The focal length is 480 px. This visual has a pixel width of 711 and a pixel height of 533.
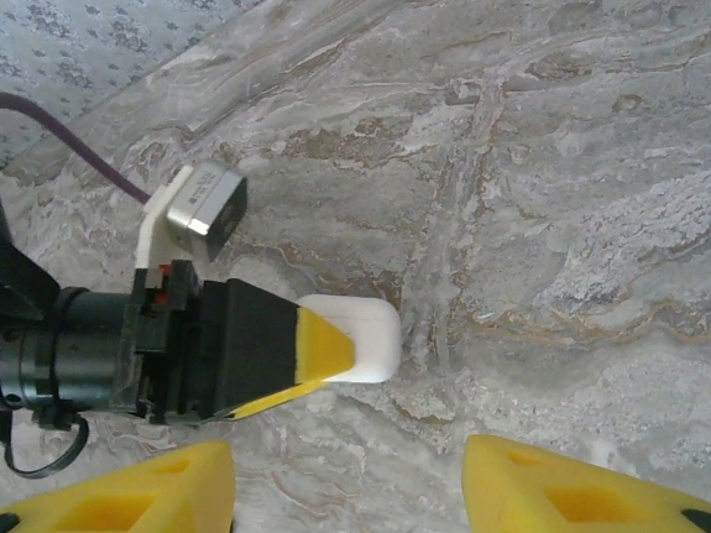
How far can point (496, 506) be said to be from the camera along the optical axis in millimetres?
75

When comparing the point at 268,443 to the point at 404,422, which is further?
the point at 268,443

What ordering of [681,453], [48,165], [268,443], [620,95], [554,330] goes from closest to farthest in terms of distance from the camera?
[681,453]
[554,330]
[620,95]
[268,443]
[48,165]

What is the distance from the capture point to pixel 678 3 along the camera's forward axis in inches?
11.11

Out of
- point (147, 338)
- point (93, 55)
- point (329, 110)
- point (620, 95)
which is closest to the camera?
point (147, 338)

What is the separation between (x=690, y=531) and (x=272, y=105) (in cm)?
44.8

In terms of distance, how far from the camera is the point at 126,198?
1.769 feet

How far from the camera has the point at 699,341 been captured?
228 mm

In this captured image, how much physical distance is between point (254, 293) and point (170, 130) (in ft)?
1.29

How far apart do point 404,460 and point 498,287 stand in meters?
0.12

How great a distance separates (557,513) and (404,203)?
0.940 feet

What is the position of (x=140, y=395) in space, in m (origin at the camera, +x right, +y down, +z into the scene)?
(-0.083, 0.049, 0.182)

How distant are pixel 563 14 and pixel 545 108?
69mm

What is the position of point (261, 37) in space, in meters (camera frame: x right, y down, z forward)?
(-0.096, -0.233, 0.493)

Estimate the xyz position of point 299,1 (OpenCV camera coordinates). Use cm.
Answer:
(-5.5, -26.0, 47.7)

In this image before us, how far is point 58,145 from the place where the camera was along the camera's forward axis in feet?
2.25

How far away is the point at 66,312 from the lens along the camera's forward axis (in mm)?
202

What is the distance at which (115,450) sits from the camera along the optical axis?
42.2cm

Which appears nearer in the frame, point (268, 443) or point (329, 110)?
point (268, 443)

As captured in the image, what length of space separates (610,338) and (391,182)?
0.577 ft

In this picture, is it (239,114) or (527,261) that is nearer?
(527,261)

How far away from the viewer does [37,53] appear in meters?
0.60

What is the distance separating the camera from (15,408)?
20.3cm
